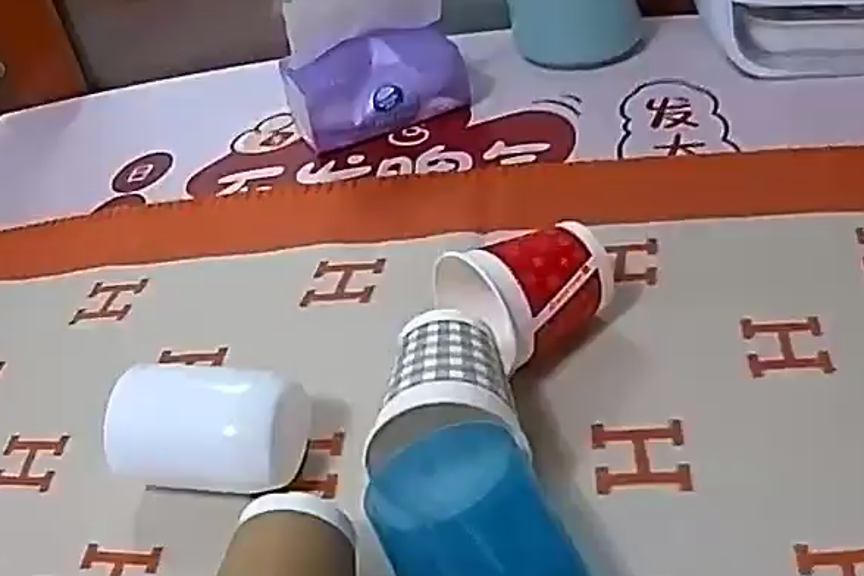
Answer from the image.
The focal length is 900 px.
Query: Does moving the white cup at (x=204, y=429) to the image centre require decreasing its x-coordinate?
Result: no
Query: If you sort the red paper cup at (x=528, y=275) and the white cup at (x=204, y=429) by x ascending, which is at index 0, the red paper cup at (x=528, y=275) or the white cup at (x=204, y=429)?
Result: the white cup
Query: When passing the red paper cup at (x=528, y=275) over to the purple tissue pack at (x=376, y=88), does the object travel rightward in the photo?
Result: no
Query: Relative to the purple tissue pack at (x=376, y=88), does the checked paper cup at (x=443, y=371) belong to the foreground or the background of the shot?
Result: the foreground
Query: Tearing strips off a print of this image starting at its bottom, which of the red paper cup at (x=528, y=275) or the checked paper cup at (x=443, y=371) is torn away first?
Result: the checked paper cup
